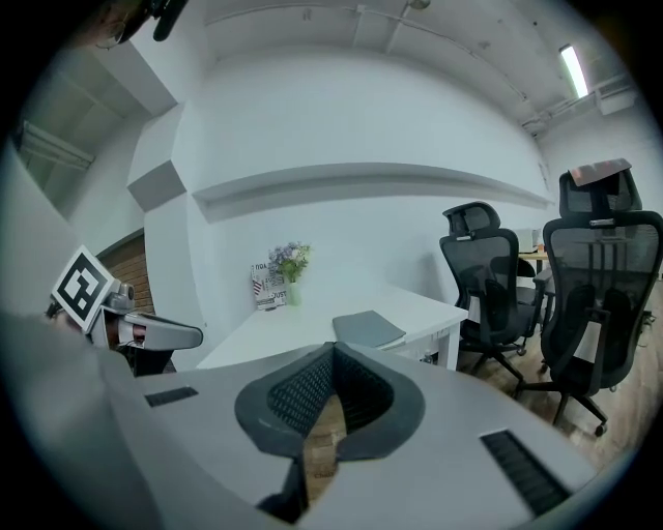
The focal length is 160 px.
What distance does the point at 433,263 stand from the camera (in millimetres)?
1025

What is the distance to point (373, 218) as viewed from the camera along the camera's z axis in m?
0.958

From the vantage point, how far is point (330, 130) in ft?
2.453

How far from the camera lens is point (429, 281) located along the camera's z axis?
1022 mm

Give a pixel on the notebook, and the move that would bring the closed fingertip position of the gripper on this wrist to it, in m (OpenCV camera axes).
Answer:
(369, 328), offset (0.108, 0.122, 0.313)

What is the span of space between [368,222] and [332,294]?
50.4cm

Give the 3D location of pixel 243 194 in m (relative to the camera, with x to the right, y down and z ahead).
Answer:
(-0.556, -0.452, 0.847)

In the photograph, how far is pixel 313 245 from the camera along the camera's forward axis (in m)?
0.912

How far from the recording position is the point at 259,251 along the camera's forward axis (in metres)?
0.870

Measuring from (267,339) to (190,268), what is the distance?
60.5cm

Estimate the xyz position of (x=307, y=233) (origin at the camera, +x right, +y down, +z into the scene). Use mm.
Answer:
(-155, -196, 906)

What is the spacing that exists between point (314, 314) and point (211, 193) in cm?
89.8

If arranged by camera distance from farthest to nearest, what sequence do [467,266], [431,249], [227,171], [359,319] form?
[431,249] → [467,266] → [227,171] → [359,319]

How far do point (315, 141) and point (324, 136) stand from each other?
0.224 ft

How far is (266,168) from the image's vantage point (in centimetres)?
71.2

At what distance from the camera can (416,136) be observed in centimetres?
83.0

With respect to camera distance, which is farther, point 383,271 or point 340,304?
point 383,271

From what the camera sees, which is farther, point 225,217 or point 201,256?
point 225,217
